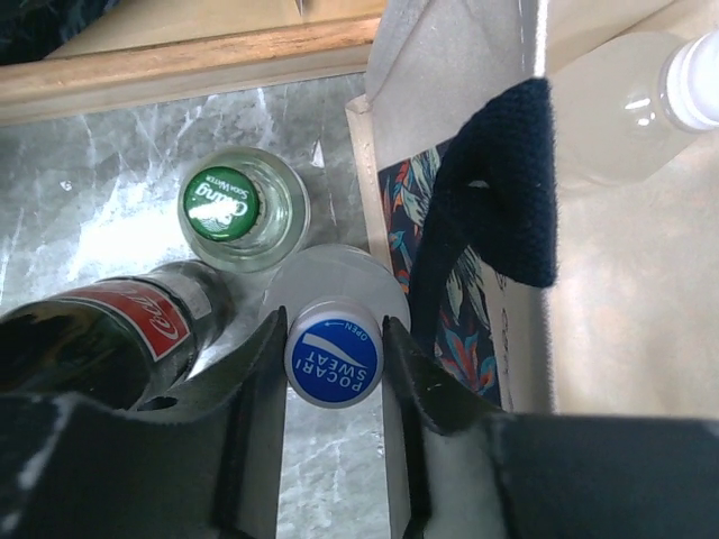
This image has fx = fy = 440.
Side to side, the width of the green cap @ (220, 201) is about 2.6 centimetres.
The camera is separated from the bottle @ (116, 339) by 15.0 centimetres.
